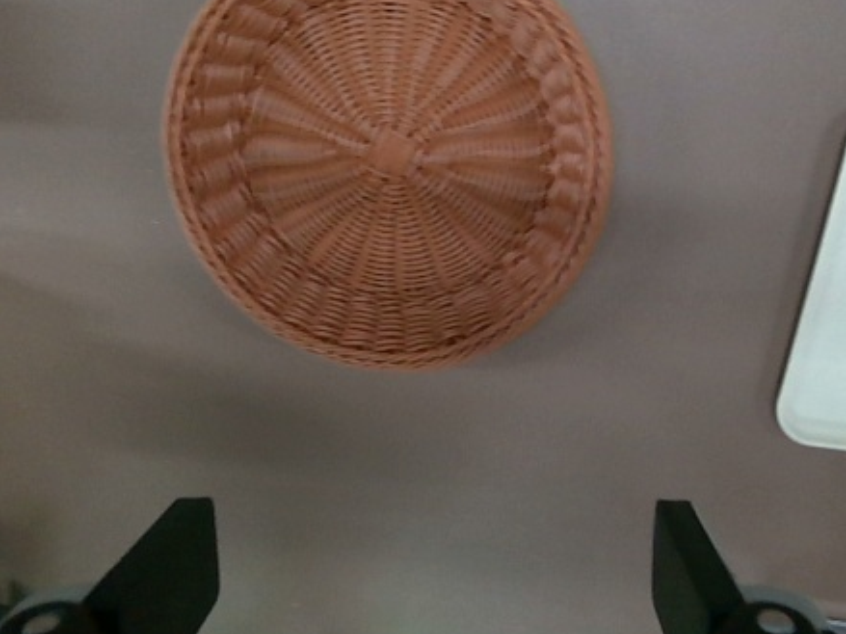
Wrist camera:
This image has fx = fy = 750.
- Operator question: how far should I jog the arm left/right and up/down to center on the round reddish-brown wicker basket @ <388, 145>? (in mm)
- 62 mm to the left; 79 mm up
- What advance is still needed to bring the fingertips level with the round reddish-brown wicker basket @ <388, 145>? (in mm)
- 381 mm
